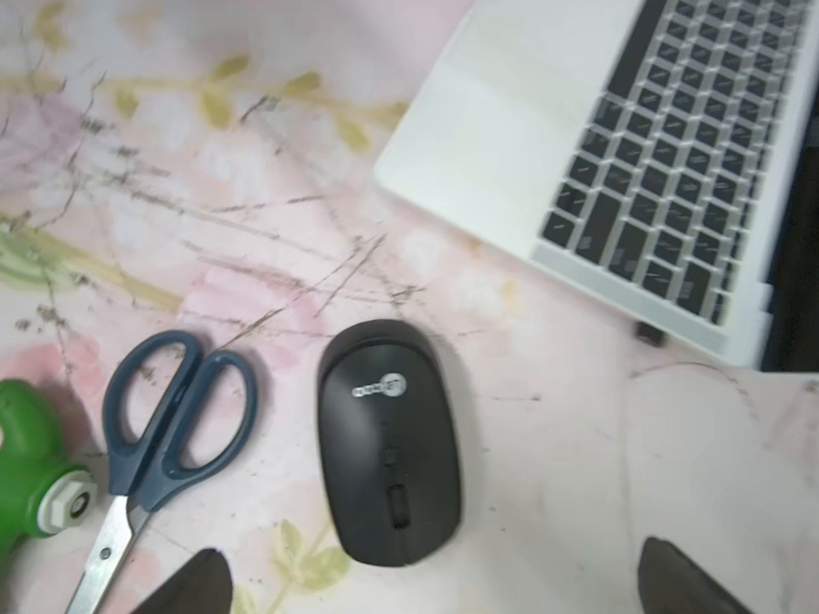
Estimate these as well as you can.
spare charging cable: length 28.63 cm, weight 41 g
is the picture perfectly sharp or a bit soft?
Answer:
a bit soft and blurry
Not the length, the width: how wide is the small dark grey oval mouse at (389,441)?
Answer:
2.3in
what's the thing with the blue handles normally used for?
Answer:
cutting things like paper
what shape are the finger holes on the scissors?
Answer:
rounded, elongated loops
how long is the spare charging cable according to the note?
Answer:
the spare charging cable is 28.63 cm long.
